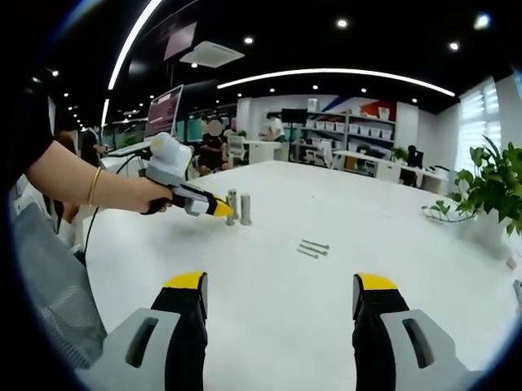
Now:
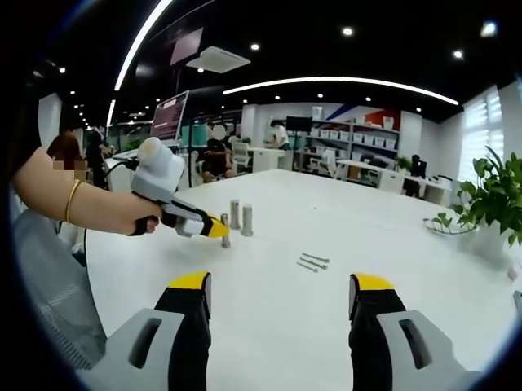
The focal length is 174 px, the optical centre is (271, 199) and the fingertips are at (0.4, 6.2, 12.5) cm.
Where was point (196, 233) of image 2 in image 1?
[202, 212]
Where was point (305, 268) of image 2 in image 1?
[305, 254]
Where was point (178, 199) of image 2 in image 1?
[186, 183]
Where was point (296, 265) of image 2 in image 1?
[296, 252]
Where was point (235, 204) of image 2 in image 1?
[233, 193]
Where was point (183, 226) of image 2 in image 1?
[191, 207]
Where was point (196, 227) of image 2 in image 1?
[203, 207]
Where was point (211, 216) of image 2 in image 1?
[217, 197]
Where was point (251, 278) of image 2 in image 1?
[251, 265]
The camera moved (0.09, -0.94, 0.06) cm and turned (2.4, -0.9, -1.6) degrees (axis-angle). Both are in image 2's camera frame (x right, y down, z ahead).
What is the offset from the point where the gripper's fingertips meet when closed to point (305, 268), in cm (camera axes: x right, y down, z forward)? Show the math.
Match in image 1: (305, 254)
Lens distortion: small
Corrected for the turn = (305, 254) rotated by (-2.4, 0.9, 1.6) degrees = (307, 263)
Disparity in y = 263 - 268 = -5 px, too small to triangulate
Depth ~ 27.0 cm
Right of the camera ~ 5.6 cm
Down from the camera ~ 11.6 cm
Offset = (right, down, depth) - fingertips = (5.6, 11.6, 27.0) - (0.4, 6.2, 12.5) = (5.2, 5.4, 14.5) cm
Between the fingers? no
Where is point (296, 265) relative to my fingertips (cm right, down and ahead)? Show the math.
Match in image 1: (296, 252)
Lens distortion: small
Corrected for the turn = (296, 252) rotated by (-2.4, 0.9, 1.6) degrees = (298, 261)
Disparity in y = 261 - 265 = -4 px, too small to triangulate
Depth ~ 27.5 cm
Right of the camera ~ 4.2 cm
Down from the camera ~ 11.3 cm
Offset = (right, down, depth) - fingertips = (4.2, 11.3, 27.5) - (0.4, 6.2, 12.5) = (3.8, 5.1, 15.0) cm
Between the fingers? no
